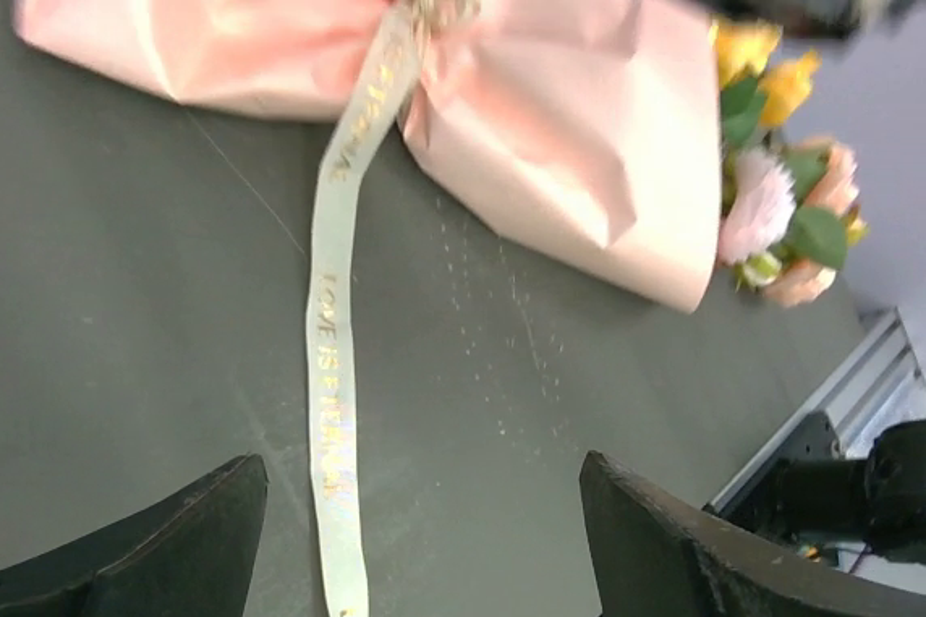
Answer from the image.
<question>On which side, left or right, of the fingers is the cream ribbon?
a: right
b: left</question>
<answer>b: left</answer>
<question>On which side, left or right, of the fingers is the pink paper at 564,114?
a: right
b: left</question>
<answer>a: right</answer>
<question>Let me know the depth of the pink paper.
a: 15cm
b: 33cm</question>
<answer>b: 33cm</answer>
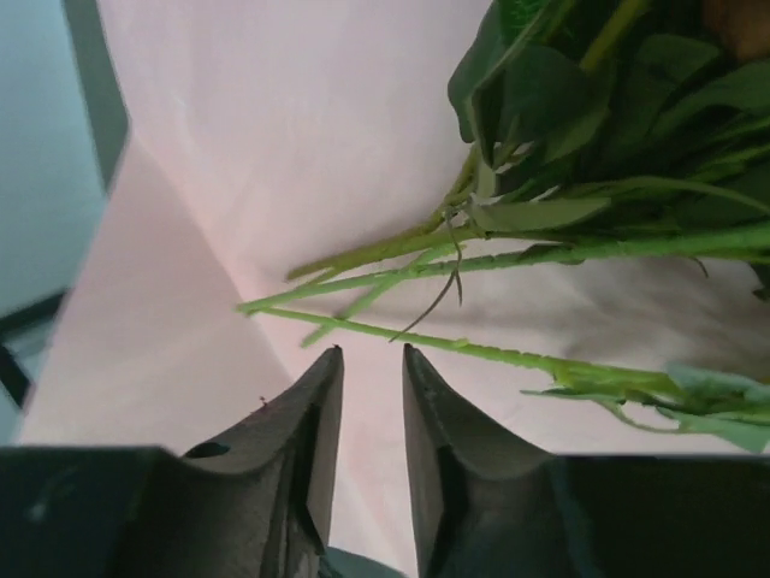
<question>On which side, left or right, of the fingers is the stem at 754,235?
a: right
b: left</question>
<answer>a: right</answer>
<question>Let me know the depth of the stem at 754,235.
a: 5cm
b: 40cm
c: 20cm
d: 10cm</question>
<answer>d: 10cm</answer>
